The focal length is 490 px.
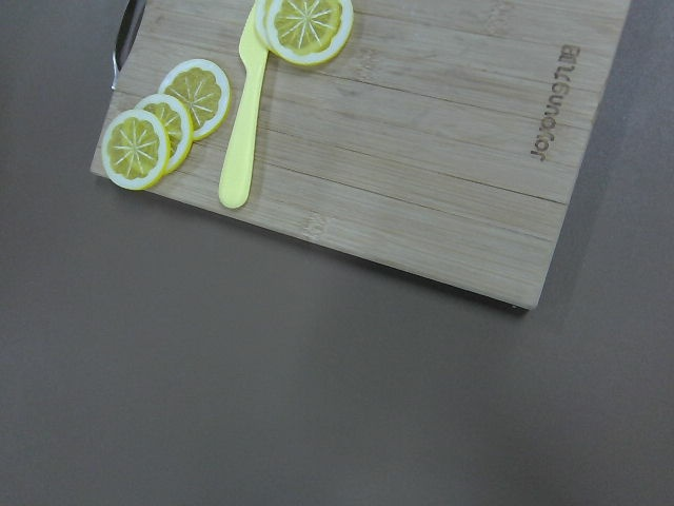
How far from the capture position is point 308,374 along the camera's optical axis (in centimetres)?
32.6

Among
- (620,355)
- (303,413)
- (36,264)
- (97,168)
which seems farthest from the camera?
(36,264)

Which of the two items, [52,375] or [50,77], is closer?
[52,375]

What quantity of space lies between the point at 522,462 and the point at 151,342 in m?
0.26

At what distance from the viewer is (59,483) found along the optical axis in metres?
0.37

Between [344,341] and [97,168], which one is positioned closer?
[344,341]

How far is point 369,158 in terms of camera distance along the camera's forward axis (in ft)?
1.02

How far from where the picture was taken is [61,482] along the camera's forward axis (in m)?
0.37

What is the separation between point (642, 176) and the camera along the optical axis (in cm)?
28.3

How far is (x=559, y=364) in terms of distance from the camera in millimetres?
287

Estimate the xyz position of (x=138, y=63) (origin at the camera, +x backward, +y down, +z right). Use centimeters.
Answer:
(-36.2, -14.0, -14.9)

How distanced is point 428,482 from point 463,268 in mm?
134

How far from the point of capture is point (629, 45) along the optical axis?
0.950 feet

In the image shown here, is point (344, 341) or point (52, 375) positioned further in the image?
point (52, 375)

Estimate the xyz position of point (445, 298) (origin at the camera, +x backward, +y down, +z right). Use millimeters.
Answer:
(-307, 30, 68)

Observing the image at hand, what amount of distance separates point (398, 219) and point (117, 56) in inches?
10.28

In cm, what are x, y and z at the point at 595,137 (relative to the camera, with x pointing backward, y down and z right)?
(-29.1, -6.8, 15.4)

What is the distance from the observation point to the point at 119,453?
358 millimetres

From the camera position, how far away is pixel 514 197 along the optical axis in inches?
11.23

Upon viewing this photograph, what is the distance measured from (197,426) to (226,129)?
0.21 metres

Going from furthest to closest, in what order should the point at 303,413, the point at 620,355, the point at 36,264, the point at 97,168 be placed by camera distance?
the point at 36,264 > the point at 97,168 > the point at 303,413 > the point at 620,355

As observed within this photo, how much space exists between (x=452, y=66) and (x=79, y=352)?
33.9cm

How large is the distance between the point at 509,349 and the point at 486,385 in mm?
26
